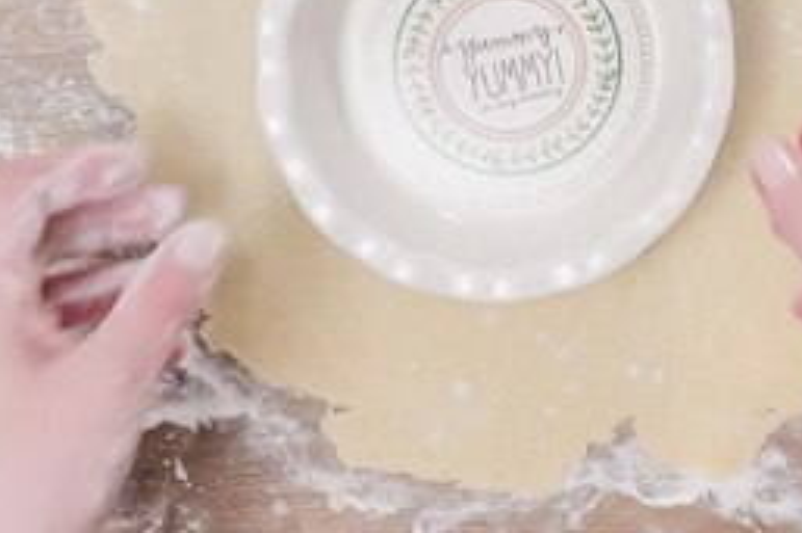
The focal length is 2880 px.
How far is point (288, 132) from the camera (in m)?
0.931
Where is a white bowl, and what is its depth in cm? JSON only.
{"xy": [491, 63], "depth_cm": 96.8}
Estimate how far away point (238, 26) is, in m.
0.961
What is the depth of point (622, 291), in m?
0.967
